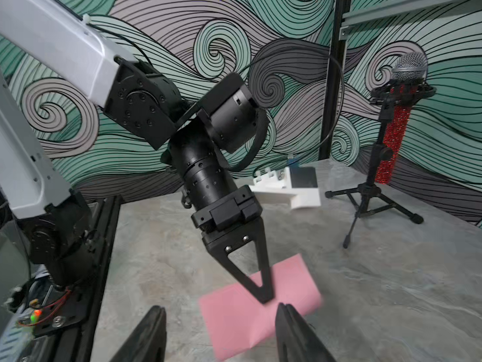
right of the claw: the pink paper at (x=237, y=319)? Yes.
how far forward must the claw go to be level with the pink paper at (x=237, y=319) Approximately 3.3 inches.
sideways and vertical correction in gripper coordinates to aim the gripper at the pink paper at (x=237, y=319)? 0.7 inches right, then 4.6 inches down.
